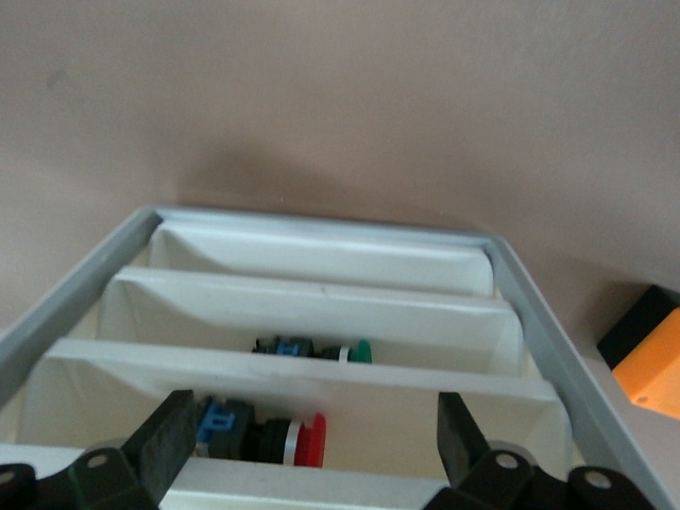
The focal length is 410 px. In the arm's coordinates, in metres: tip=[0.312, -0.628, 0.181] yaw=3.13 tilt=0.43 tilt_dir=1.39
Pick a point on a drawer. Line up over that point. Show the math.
Drawer: at (319, 251)
Where the gripper would land: (345, 228)
Gap right in the picture ≈ -0.020 m
Gap up in the picture ≈ -0.015 m
Picture right, in the arm's axes = (cos(yaw), sin(yaw)) = (cos(3.13), sin(3.13)) = (-1.000, 0.012)
Picture up, in the arm's axes = (-sin(yaw), cos(yaw)) = (-0.012, -1.000)
Move = gap right × picture right + gap up × picture up = -0.020 × (-1.000, 0.012) + (-0.015) × (-0.012, -1.000) = (0.020, 0.015) m
New position = tip + move = (0.312, -0.628) + (0.020, 0.015) = (0.332, -0.613) m
Length of the move = √(0.020² + 0.015²) = 0.025 m
Lined up before moving (within 0.02 m)? 0.025 ≥ 0.02, so no
